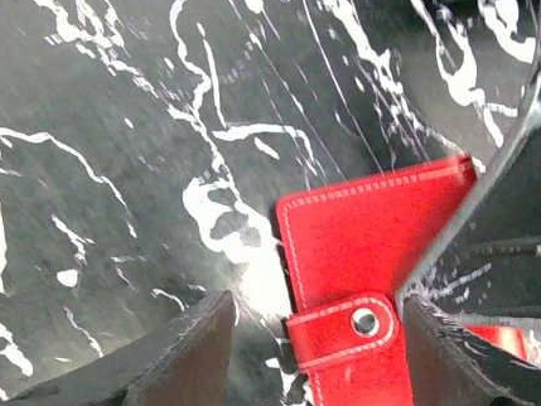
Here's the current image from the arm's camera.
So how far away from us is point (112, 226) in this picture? Approx. 19.4 cm.
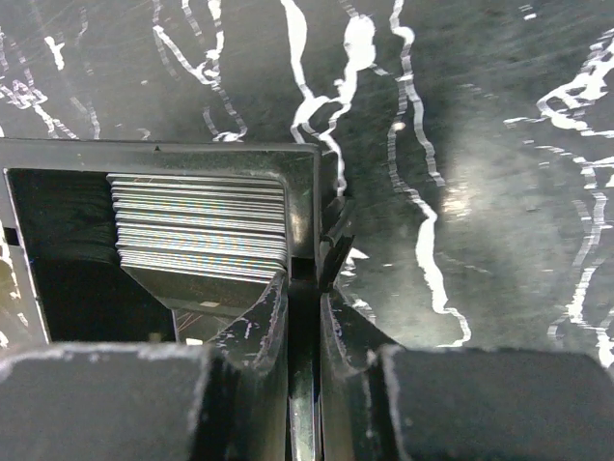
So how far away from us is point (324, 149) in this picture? Approx. 17.6 cm.
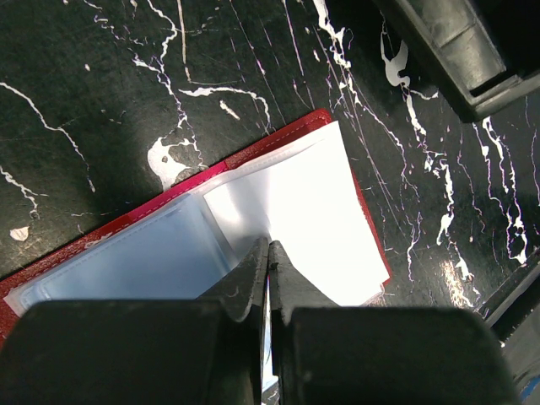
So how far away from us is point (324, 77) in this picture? Approx. 15.9 cm.
